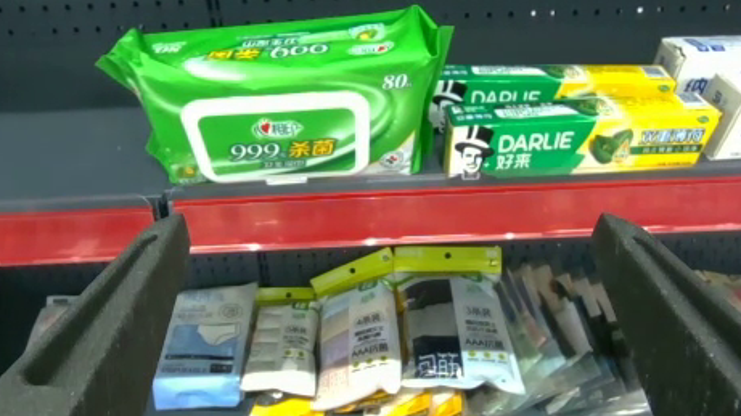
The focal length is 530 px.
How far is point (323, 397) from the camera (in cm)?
71.8
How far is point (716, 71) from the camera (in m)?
0.416
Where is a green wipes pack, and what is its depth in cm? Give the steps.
Location: (286, 103)
Opposite edges: (146, 112), (433, 88)
Size in pixels = √((433 - 146)² + (112 - 88)²) = 288 px
Real size ≈ 18.1 cm
Depth = focal length · real size / size in pixels = 530 · 18.1 / 288 = 33.3 cm
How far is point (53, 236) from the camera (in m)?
0.390
